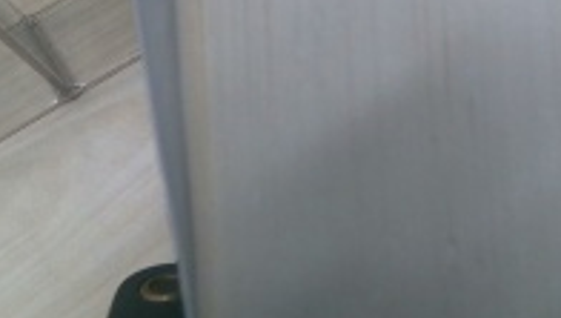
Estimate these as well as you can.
Input: I'm checking: the spot at 467,207 further than 0.023m from the camera?
(1) Yes
(2) No
Output: (1) Yes
Input: Measured from the camera, is the spot at 130,204 farther than the spot at 379,219?
(1) No
(2) Yes
Output: (2) Yes
Input: distance from camera to the spot at 7,285?
(1) 0.067m
(2) 0.298m
(3) 0.141m
Output: (2) 0.298m
Input: If I'm looking through this camera, how far away is the spot at 144,256?
(1) 0.494m
(2) 0.302m
(3) 1.315m
(4) 0.805m
Output: (2) 0.302m
Input: So how far is the spot at 113,116 from the spot at 7,285?
(1) 0.195m
(2) 0.410m
(3) 0.864m
(4) 0.092m
Output: (4) 0.092m
Input: At what distance from the camera does the spot at 155,224 appear?
(1) 0.305m
(2) 0.085m
(3) 0.161m
(4) 0.045m
Output: (1) 0.305m
Input: how far away is the spot at 113,116 from the camera in this shot
(1) 0.156m
(2) 0.312m
(3) 0.078m
Output: (2) 0.312m
Input: How far from the spot at 379,219 is the spot at 155,224?
(1) 0.257m
(2) 0.480m
(3) 0.897m
Output: (1) 0.257m
